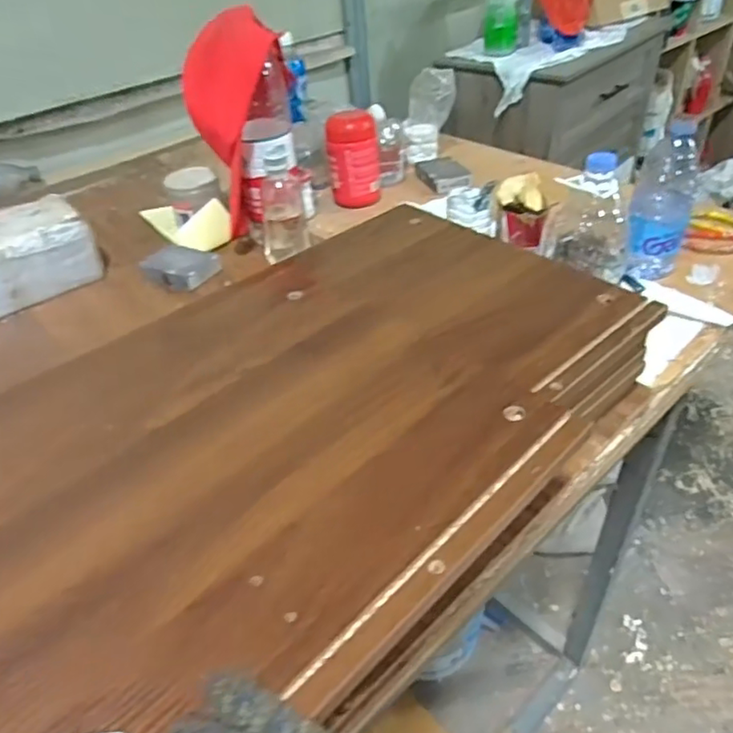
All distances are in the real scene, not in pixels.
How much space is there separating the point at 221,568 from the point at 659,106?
8.350 ft

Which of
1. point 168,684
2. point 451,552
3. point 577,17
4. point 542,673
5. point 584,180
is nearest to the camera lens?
point 168,684

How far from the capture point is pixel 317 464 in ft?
1.393

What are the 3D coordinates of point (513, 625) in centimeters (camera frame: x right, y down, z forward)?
(32.9, 57.7, 133.1)

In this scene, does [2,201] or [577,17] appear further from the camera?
[577,17]

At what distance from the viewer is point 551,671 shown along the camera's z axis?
4.092 ft

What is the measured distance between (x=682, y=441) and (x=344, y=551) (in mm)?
1653

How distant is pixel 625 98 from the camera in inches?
75.80

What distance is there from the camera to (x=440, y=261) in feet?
2.074

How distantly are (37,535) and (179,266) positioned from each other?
54.8 cm

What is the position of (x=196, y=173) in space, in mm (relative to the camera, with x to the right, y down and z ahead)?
(-273, -311, 960)

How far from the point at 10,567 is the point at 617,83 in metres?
1.992

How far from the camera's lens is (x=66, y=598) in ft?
1.164

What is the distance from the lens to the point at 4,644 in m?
0.332

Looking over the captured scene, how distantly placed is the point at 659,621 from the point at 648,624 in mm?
28

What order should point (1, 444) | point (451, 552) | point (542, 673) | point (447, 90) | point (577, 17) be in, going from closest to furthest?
point (451, 552)
point (1, 444)
point (447, 90)
point (542, 673)
point (577, 17)

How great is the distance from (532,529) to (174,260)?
64.9 centimetres

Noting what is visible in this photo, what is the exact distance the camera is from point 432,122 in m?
1.133

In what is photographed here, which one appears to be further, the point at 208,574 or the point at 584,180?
the point at 584,180

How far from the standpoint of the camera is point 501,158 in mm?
1161

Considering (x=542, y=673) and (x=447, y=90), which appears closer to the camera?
(x=447, y=90)

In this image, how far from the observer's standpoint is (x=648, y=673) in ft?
4.061

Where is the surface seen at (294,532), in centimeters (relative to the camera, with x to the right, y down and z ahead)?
(-4.6, 10.6, 38.1)
